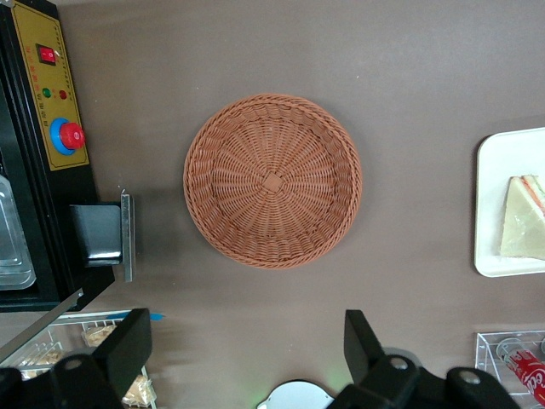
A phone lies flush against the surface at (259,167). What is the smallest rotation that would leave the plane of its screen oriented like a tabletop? approximately 1°
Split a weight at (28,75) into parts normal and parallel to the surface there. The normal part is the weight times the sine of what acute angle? approximately 2°
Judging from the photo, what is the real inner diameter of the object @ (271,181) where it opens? approximately 27.3 cm
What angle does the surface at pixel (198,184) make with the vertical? approximately 36°
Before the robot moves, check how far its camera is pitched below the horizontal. approximately 74°
